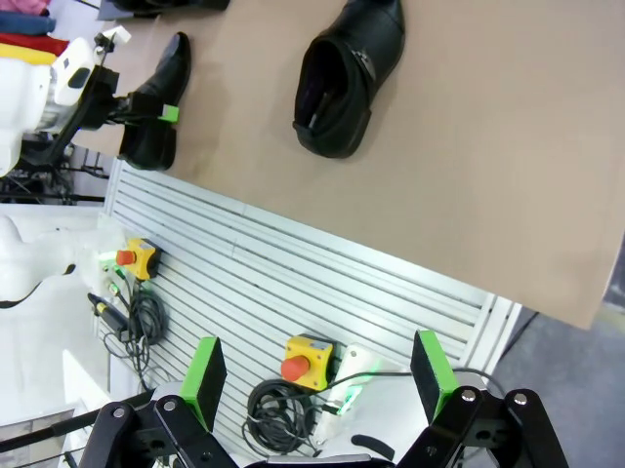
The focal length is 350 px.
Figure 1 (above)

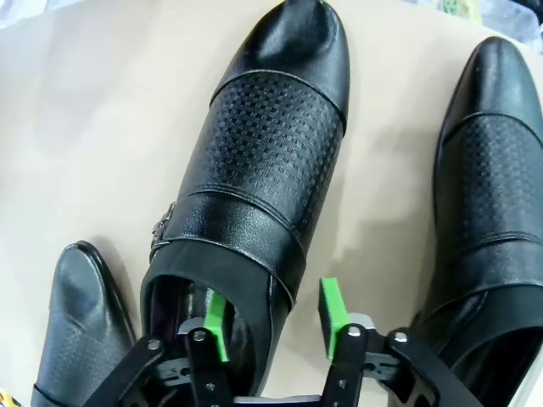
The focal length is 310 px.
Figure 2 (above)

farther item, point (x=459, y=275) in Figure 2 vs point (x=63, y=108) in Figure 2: point (x=63, y=108) in Figure 2
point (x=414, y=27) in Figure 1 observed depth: 16 inches
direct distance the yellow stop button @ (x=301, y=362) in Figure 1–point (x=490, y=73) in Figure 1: 20 inches
